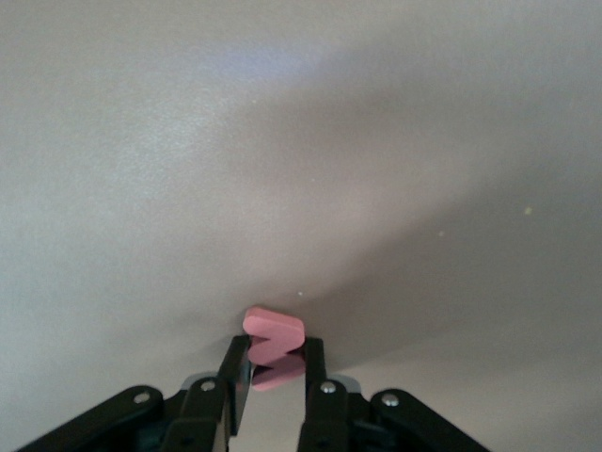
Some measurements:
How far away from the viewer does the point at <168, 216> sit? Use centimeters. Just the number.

15

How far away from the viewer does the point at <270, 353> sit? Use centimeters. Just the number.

15

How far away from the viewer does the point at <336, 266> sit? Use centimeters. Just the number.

15

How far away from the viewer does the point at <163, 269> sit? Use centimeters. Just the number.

15

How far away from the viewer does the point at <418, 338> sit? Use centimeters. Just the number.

16

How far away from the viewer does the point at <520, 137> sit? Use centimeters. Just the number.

13

